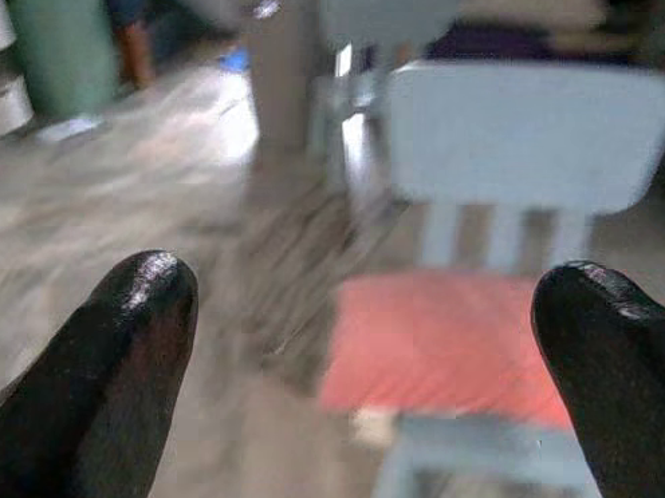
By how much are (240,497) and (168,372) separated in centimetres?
90.6

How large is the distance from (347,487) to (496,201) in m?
0.527

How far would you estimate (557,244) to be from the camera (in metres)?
0.779

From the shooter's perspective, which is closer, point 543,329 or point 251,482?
point 543,329

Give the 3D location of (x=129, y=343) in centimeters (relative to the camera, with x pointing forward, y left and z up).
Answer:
(7.5, 2.8, -1.3)

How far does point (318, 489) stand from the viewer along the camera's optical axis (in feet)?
2.968

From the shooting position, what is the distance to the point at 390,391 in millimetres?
641

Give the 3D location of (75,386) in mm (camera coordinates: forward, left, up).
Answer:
(64, 30, -16)

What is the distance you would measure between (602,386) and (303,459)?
36.87 inches

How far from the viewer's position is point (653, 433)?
6.9 centimetres

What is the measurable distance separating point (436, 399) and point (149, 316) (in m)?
0.590

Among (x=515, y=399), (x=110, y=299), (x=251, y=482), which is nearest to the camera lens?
(x=110, y=299)

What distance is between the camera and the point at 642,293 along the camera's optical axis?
83 mm

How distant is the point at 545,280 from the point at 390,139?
66.8 cm

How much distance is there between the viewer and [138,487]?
0.078 metres

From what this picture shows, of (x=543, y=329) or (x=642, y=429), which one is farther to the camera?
(x=543, y=329)

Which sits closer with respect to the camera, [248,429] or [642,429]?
[642,429]

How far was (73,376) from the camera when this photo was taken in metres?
0.065

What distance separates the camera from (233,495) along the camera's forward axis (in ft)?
2.957

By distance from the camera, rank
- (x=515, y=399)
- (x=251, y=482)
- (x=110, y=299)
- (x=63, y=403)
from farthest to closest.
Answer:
(x=251, y=482), (x=515, y=399), (x=110, y=299), (x=63, y=403)

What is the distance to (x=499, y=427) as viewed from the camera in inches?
25.53

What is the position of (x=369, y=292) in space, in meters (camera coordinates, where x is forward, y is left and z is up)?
(0.794, -0.054, -0.063)

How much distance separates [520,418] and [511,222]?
0.279 metres
